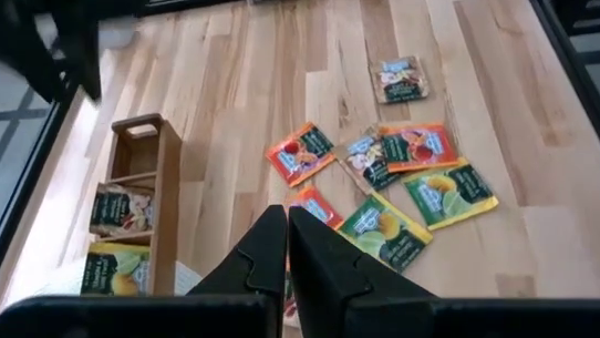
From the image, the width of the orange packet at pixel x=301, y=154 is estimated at 7 centimeters.
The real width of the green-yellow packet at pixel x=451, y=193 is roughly 7 centimeters.
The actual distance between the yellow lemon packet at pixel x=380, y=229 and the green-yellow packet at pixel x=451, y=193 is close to 9 centimeters.
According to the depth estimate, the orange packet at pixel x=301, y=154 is 45 centimeters from the camera.
